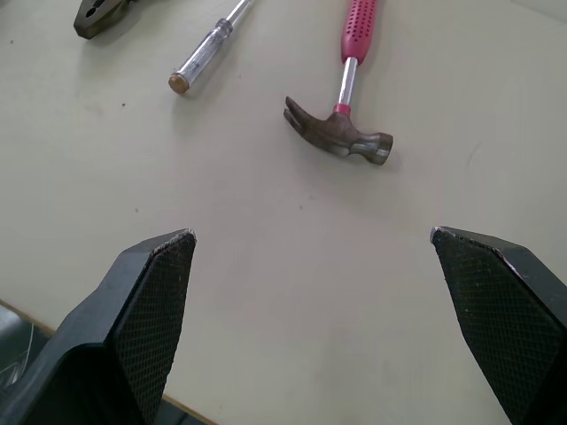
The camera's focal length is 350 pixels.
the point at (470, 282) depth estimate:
8.2 cm
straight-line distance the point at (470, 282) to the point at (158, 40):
25.0 cm
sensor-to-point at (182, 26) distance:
25.0 cm
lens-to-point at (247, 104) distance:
22.9 cm
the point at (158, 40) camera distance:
24.3 cm
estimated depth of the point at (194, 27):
24.9 cm
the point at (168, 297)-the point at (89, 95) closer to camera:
the point at (168, 297)
